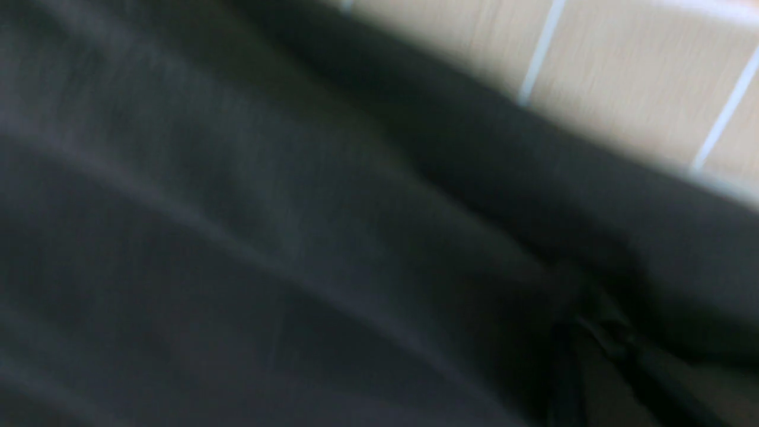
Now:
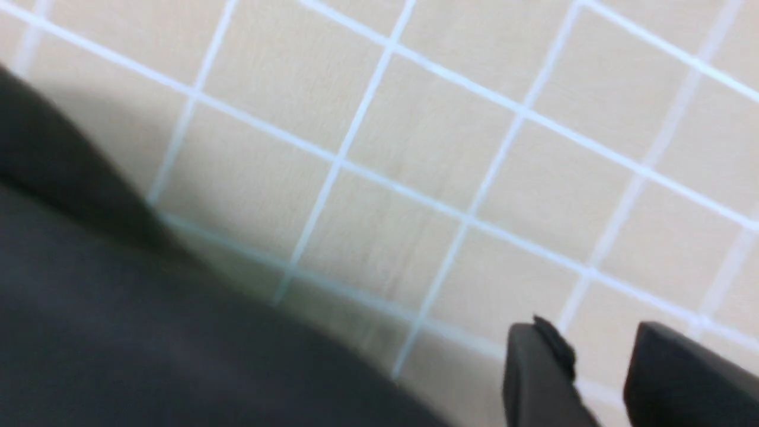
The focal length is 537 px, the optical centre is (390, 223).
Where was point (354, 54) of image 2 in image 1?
out of view
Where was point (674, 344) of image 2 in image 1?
on the gripper
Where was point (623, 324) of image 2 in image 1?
out of view
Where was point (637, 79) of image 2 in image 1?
out of view
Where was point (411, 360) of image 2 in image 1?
[566, 33]
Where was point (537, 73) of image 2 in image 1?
out of view
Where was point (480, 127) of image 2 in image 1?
out of view
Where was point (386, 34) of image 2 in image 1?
out of view
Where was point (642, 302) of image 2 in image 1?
out of view
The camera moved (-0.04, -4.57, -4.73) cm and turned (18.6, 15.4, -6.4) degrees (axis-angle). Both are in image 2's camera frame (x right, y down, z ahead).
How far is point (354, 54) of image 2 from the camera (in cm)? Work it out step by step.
Same point in image 1: out of view, so can't triangulate
Depth by eye: about 16.7 cm
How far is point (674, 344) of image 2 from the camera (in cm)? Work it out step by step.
Same point in image 1: it moves with the camera, so can't triangulate
Depth by eye: about 9.6 cm
